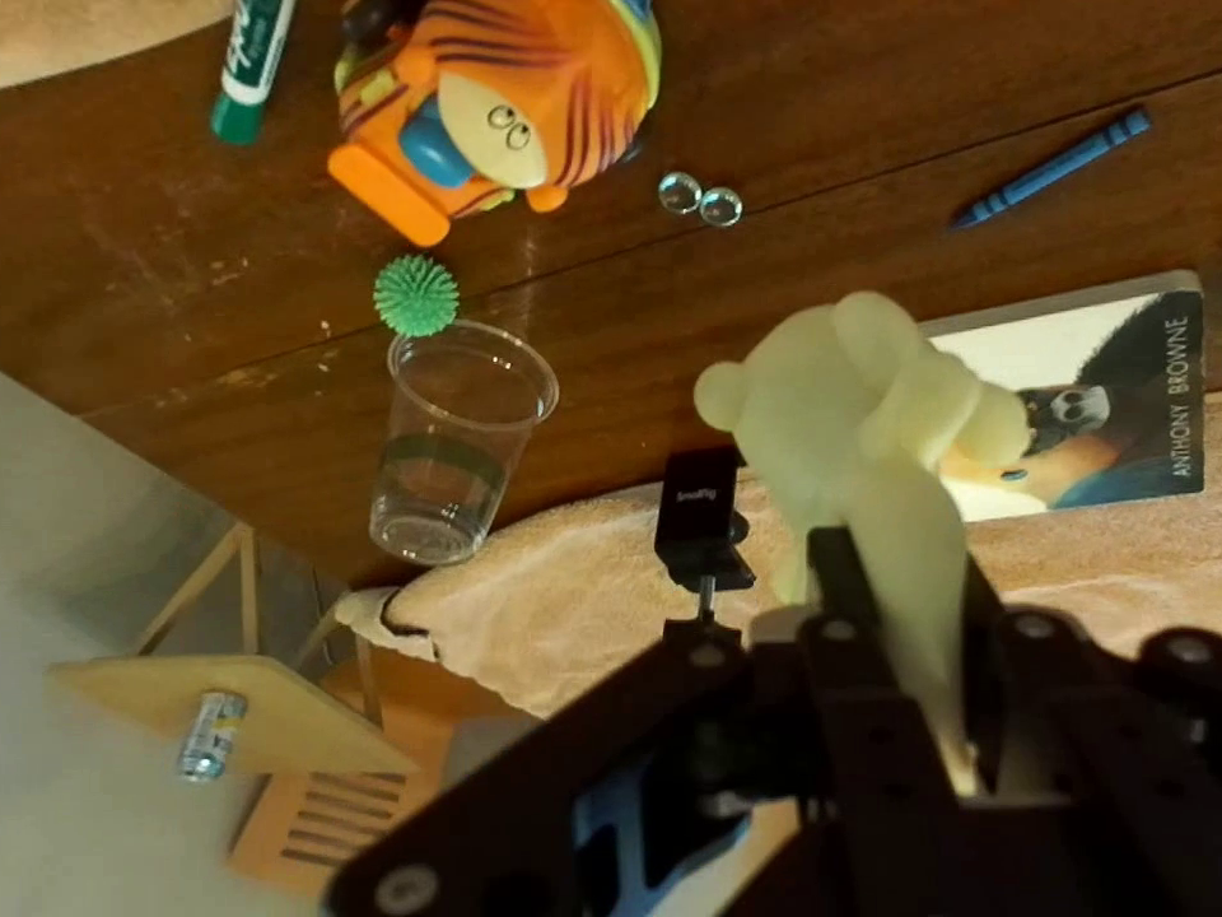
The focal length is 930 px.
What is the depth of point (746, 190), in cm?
39.8
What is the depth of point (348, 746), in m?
1.522
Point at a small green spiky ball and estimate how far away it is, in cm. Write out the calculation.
Position in the image: (415, 294)
Edges: (397, 258), (434, 333)
Size in the image = sqrt((434 - 397)^2 + (333 - 258)^2) = 84 px
True size: about 3.8 cm
Depth = focal length * true size / size in the image = 930 * 3.8 / 84 = 42.1 cm
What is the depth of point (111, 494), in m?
1.677
